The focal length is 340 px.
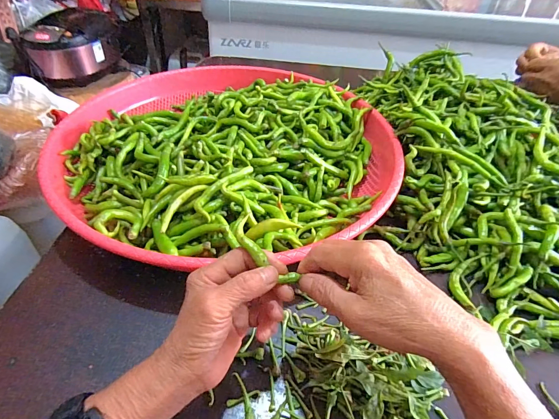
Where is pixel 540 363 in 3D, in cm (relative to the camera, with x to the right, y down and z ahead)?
(25.3, 15.0, 35.2)

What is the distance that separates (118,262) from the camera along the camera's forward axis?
37.6cm

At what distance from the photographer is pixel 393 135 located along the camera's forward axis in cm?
52.2

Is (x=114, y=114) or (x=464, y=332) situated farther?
(x=114, y=114)

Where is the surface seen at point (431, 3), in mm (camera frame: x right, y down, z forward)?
(799, -1097, 1855)

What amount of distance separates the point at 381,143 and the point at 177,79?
41.6cm

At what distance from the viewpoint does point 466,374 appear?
20.3 cm

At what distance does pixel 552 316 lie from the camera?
1.283 feet

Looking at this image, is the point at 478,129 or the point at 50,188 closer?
the point at 50,188

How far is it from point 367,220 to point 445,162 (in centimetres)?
17.2

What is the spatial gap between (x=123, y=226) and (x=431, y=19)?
4.646 feet

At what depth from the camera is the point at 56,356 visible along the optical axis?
31.6cm

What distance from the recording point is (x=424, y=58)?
25.51 inches

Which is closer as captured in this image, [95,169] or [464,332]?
[464,332]

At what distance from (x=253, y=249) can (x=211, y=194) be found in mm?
146

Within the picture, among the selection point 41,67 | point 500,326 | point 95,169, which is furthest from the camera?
point 41,67

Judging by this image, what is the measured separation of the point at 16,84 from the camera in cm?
95.5

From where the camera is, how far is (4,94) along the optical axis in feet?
3.408

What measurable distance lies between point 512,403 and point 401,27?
1470 millimetres

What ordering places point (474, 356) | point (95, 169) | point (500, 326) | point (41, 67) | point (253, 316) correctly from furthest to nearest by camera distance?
point (41, 67) > point (95, 169) > point (500, 326) > point (253, 316) > point (474, 356)

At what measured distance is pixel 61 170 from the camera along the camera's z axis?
1.489 feet

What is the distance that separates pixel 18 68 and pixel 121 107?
86.7 centimetres

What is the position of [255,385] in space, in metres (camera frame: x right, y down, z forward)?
(-0.023, 0.163, 0.314)
